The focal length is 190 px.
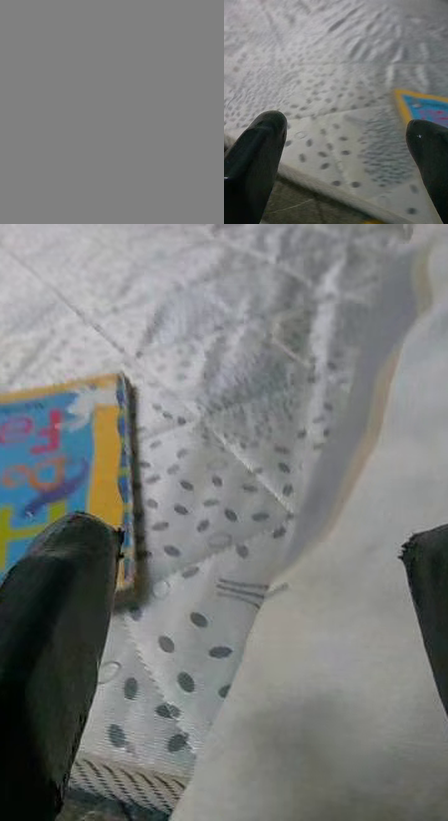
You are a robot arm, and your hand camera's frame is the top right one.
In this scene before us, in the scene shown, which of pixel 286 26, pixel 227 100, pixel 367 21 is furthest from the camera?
pixel 367 21

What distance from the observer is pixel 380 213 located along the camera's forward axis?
0.161 meters

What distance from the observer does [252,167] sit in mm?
60

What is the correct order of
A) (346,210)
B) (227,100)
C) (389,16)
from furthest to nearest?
(389,16) > (227,100) > (346,210)

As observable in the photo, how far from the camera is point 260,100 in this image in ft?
0.712

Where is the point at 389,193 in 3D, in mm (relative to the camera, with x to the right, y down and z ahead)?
(50, 76, 175)

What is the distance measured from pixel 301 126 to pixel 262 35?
0.208m

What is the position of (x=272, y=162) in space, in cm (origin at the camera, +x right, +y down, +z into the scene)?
(-2.6, 2.1, 7.9)

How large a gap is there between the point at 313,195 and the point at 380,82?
0.682 feet

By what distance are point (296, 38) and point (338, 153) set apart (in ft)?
0.801

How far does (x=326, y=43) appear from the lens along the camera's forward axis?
352 millimetres

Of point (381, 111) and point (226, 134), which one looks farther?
point (381, 111)

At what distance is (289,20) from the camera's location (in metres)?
0.391

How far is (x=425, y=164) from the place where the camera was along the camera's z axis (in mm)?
83

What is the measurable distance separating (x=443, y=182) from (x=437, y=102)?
255 mm

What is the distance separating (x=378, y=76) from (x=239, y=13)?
11.53 inches

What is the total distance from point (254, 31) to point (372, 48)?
0.225 metres

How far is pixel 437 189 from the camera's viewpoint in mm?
75

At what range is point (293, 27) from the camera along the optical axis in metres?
0.369

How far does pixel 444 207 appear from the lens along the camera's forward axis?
71 mm

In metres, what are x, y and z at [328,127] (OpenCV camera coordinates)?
(-0.008, 0.018, 0.212)

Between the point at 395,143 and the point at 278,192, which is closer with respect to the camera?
the point at 278,192

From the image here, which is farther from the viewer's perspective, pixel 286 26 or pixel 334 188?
pixel 286 26
